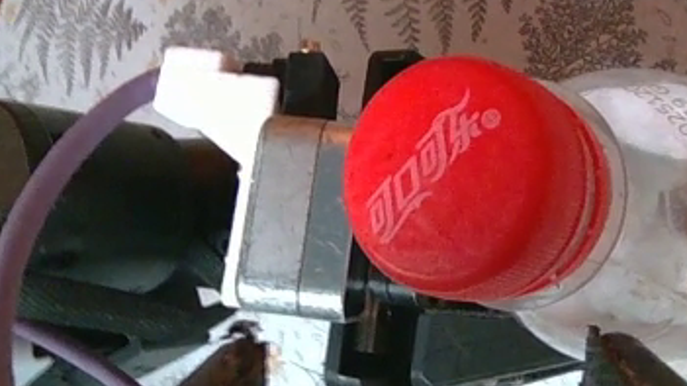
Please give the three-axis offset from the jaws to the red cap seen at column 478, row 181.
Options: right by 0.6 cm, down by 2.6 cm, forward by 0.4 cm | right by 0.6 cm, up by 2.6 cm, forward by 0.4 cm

right by 0.6 cm, up by 2.6 cm, forward by 0.4 cm

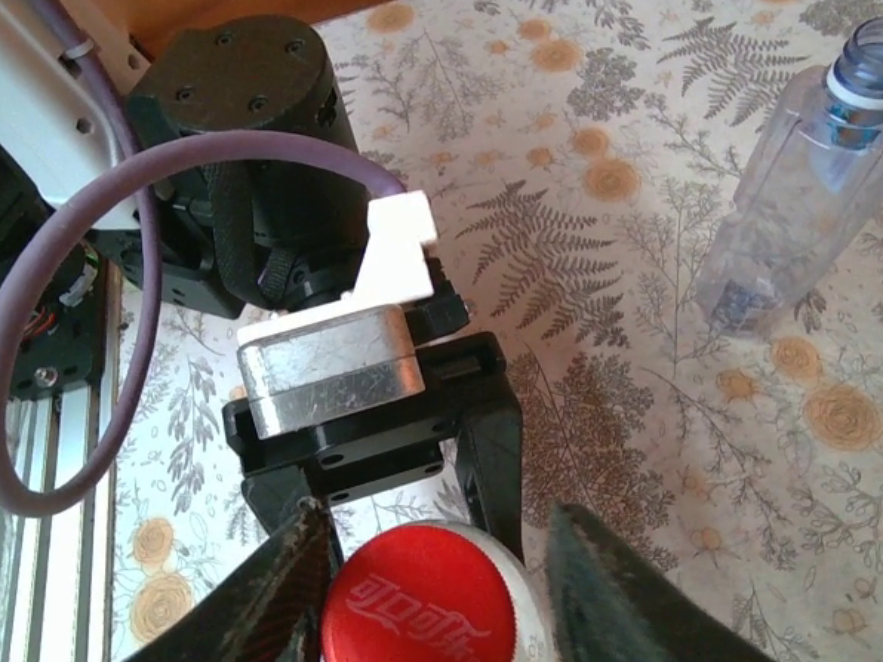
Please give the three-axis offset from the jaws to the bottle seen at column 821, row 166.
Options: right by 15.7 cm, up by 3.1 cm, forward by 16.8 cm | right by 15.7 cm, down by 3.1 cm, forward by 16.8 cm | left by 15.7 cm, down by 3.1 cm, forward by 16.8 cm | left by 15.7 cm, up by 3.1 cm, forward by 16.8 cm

right by 15.7 cm, up by 3.1 cm, forward by 16.8 cm

